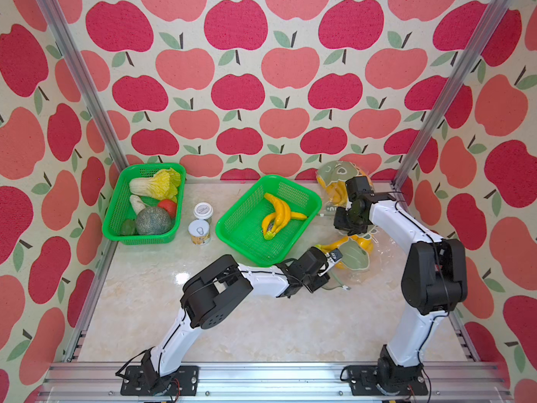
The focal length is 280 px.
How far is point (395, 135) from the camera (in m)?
1.094
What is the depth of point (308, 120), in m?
1.059
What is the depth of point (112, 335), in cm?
83.6
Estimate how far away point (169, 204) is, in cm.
105.9
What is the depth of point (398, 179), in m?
1.233
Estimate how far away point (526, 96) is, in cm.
68.5
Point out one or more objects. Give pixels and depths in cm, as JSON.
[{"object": "white mushroom toy", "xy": [137, 205], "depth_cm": 110.0}, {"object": "green netted melon", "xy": [152, 220], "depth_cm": 96.0}, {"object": "white lidded cup", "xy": [203, 211], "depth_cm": 104.8}, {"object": "green pepper toy", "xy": [128, 227], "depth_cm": 101.5}, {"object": "pull-tab tin can", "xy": [199, 230], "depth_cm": 100.8}, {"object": "empty green plastic basket", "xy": [241, 225], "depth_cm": 107.7}]
